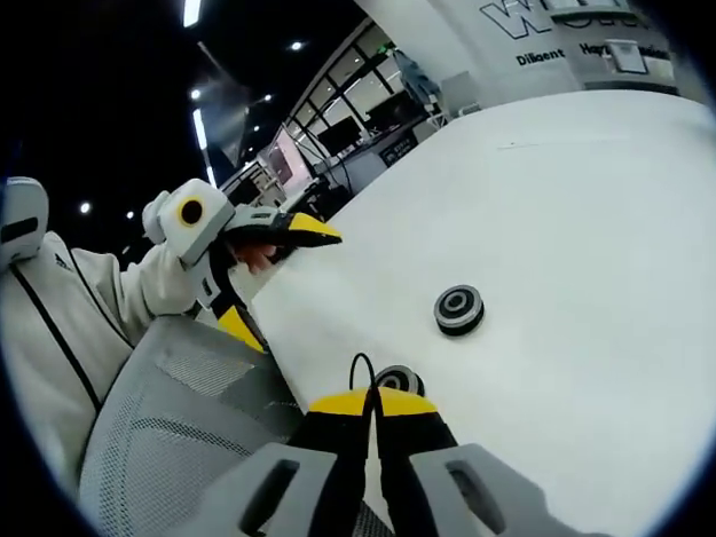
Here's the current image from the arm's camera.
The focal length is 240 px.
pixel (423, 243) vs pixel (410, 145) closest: pixel (423, 243)
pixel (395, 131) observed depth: 206.4 cm
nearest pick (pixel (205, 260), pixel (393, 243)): pixel (205, 260)
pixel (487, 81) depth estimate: 145.5 cm
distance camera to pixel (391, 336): 23.1 cm
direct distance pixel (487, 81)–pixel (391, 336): 241.4 cm
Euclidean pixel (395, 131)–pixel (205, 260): 233.7 cm
